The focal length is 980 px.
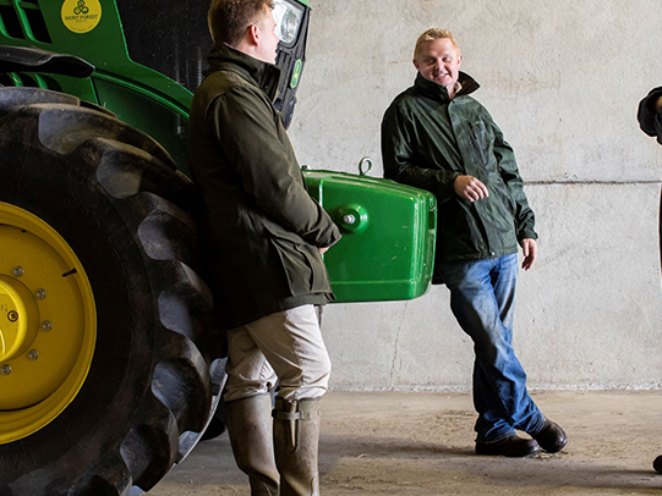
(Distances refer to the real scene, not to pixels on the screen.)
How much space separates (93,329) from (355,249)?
86 centimetres

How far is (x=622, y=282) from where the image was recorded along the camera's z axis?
17.5ft

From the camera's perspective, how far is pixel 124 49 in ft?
10.8

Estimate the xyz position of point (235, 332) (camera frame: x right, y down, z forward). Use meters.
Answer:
(-0.28, 0.25, 2.89)

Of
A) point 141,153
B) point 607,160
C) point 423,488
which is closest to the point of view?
point 141,153

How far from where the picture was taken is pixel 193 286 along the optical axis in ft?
8.99

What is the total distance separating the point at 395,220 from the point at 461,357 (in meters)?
2.44

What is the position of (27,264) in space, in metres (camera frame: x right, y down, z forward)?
(-0.90, 0.05, 2.98)

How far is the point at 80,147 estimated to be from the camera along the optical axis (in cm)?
283

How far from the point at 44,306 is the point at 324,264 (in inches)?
33.4

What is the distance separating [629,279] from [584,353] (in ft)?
1.59

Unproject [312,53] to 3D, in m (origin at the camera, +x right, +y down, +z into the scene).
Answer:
(-0.10, -1.11, 5.58)

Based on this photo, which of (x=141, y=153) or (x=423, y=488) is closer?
(x=141, y=153)

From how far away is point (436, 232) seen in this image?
3.72 metres

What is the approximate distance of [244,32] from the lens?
281cm

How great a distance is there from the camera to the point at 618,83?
17.5ft

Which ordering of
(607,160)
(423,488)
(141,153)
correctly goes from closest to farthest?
(141,153), (423,488), (607,160)

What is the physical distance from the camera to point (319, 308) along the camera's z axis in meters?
4.41

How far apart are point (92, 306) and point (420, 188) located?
1.41m

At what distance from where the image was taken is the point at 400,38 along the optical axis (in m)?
5.50

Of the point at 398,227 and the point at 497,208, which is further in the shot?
the point at 497,208

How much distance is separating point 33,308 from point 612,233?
3.43 m

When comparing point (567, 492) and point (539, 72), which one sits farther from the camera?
point (539, 72)
